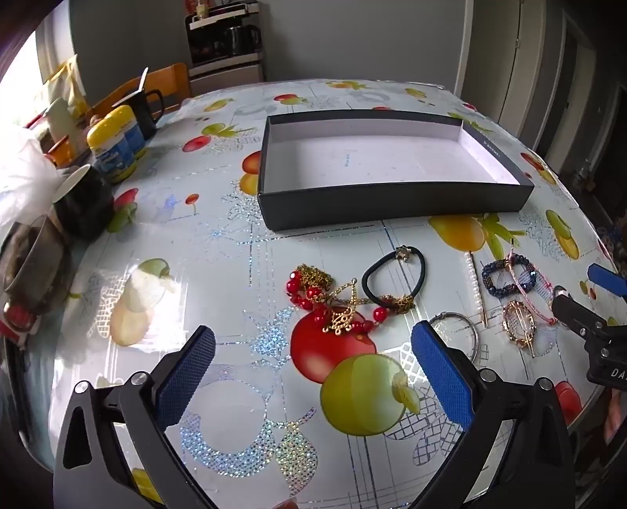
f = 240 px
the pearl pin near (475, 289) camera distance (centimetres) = 15.5
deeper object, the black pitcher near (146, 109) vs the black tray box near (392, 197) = black pitcher
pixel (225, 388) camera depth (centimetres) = 12.7
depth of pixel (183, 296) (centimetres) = 16.6
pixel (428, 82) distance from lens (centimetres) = 114.1
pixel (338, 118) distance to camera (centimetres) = 27.3
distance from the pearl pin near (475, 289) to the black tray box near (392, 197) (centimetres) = 9.9
